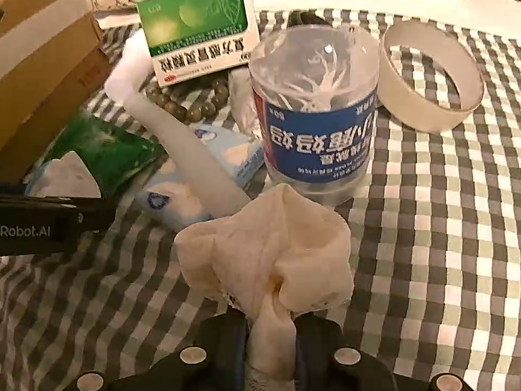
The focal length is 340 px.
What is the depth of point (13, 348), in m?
0.155
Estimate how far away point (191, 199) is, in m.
0.186
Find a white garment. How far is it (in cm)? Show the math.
Pixel: (279, 260)
Edge pixels: (235, 305), (345, 222)
Apparent size = sqrt((345 - 235)**2 + (305 - 222)**2) = 138 px
Real size ~ 4.4 cm
Depth = focal length * real size / apparent size = 340 * 4.4 / 138 = 10.8 cm
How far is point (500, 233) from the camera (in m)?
0.160
